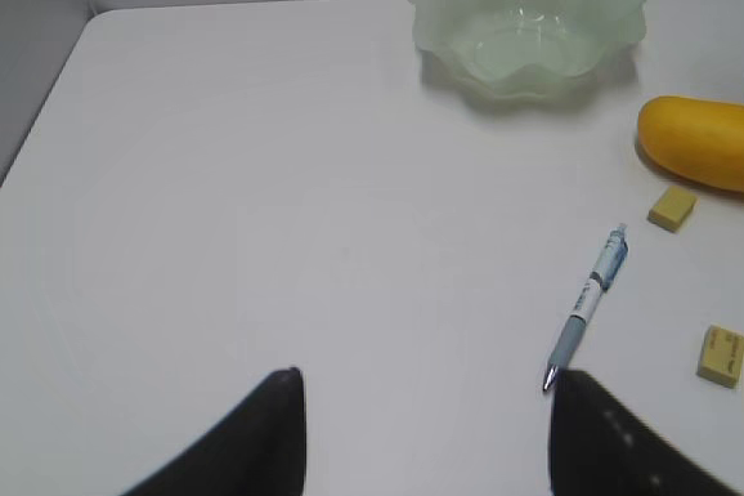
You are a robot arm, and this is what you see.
the eraser at column 722, row 354 len ... 3.4 centimeters
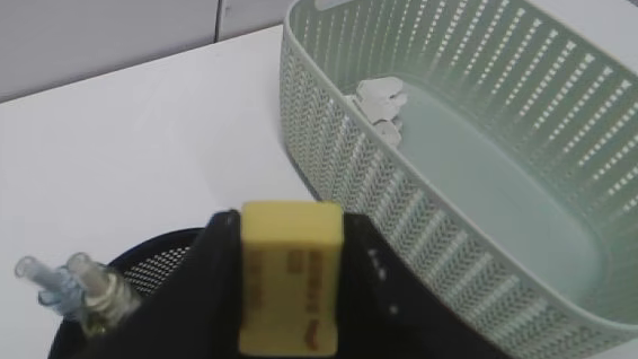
the small yellow eraser at column 291, row 238 len ... 3.3 centimeters
